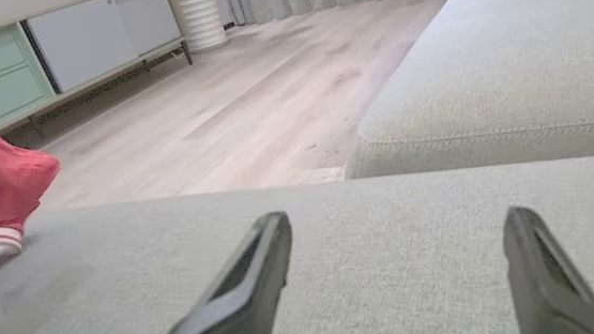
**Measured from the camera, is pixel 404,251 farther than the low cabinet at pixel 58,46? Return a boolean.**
false

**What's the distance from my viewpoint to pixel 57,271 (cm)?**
40

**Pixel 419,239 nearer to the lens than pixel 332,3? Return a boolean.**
true

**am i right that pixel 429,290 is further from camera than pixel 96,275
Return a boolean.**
false

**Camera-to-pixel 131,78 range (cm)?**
331

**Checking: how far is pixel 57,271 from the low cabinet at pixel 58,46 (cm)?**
227

